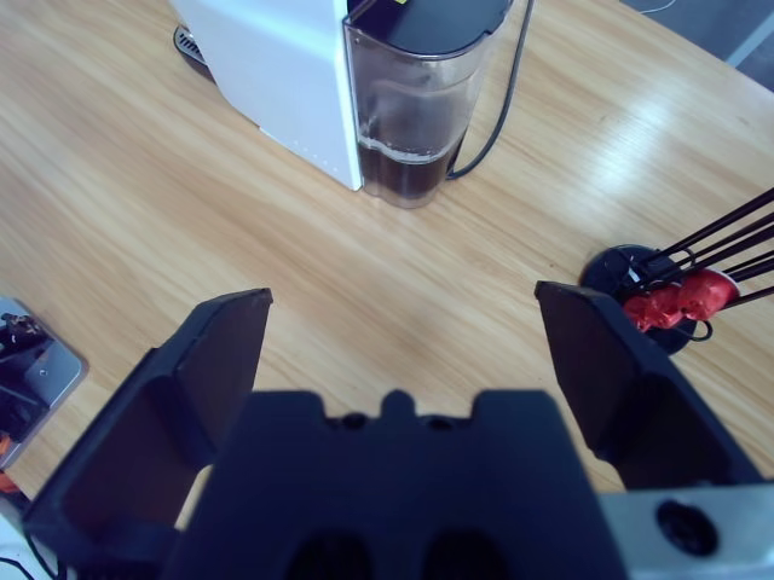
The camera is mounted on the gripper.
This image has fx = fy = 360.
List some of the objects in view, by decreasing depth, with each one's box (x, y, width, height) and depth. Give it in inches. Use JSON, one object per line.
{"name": "red coffee capsule", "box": [623, 295, 29, 37], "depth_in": 11.6}
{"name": "red coffee capsule", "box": [646, 283, 37, 46], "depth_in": 10.5}
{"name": "red coffee capsule", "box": [678, 269, 62, 51], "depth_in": 9.2}
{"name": "white coffee machine", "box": [172, 0, 341, 208], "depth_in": 9.2}

